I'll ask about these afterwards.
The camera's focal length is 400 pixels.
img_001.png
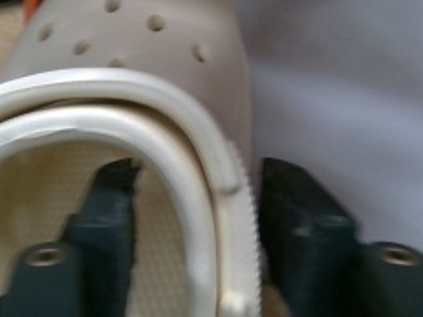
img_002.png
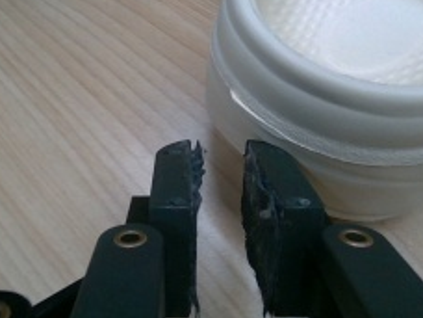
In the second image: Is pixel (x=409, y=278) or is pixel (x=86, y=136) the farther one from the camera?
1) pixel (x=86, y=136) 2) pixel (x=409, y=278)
1
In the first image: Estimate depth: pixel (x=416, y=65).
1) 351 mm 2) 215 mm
2
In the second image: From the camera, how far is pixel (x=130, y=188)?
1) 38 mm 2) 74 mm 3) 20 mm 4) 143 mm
4
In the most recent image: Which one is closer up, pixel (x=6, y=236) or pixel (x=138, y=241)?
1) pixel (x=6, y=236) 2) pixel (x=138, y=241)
2
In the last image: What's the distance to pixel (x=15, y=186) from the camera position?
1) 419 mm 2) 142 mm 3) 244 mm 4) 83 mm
2
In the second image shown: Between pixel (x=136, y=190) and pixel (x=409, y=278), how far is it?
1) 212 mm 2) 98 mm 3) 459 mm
2
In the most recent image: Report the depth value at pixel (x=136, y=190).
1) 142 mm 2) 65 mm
1
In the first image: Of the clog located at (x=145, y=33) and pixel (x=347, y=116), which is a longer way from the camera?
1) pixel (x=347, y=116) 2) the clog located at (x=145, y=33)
1
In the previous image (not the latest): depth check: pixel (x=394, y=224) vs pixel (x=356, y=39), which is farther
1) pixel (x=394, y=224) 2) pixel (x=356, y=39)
2
